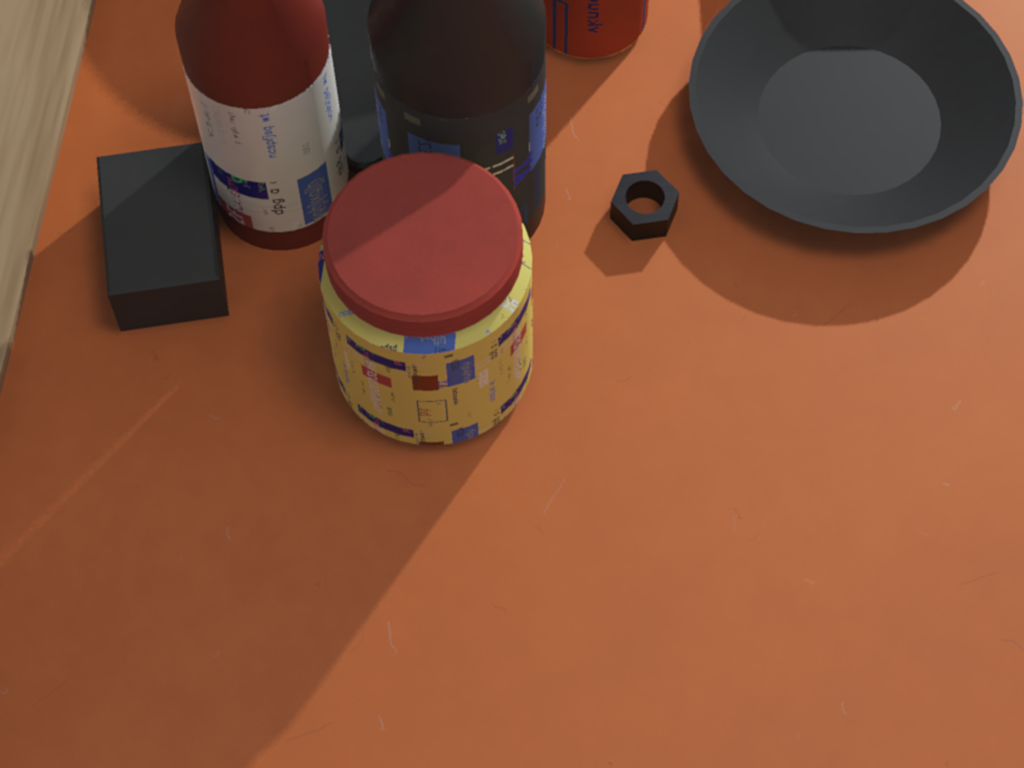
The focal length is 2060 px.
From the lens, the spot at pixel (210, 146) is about 0.830 meters away.
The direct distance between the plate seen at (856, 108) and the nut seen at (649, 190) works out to 0.103 meters.
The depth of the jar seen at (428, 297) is 0.751 meters.
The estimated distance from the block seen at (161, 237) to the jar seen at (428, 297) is 0.151 meters.
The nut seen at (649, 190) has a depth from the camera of 0.885 meters.
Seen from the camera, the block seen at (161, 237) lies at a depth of 0.847 meters.
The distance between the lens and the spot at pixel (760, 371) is 0.850 meters.
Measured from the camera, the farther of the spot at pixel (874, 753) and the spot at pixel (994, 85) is the spot at pixel (994, 85).
